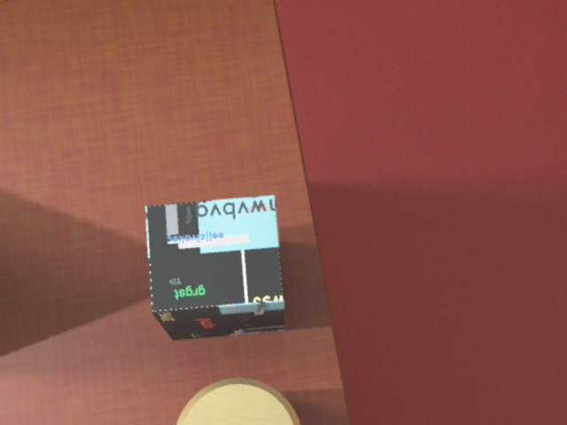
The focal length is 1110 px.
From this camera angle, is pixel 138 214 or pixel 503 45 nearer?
pixel 138 214

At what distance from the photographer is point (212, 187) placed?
0.780 metres

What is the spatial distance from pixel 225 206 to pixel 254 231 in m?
0.023

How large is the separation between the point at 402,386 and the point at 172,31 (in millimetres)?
838

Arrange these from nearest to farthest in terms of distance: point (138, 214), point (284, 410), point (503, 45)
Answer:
point (284, 410) → point (138, 214) → point (503, 45)

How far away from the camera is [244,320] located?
2.272 feet

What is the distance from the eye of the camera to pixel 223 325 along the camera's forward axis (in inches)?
27.82

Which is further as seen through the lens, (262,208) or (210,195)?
(210,195)

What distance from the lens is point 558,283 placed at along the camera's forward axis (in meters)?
1.554

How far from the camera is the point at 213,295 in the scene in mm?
638

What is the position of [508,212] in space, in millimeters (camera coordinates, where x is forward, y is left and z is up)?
(1580, -321, 1)

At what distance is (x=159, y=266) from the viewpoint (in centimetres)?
64.2

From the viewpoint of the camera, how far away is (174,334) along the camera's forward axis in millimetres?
726

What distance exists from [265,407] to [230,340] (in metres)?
0.125

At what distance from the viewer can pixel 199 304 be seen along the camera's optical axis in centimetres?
63.7

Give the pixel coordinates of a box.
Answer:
(215, 267)

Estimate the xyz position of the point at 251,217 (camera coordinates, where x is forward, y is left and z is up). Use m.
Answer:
(0.649, 0.019, -0.003)

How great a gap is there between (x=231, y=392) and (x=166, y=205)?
11.5cm
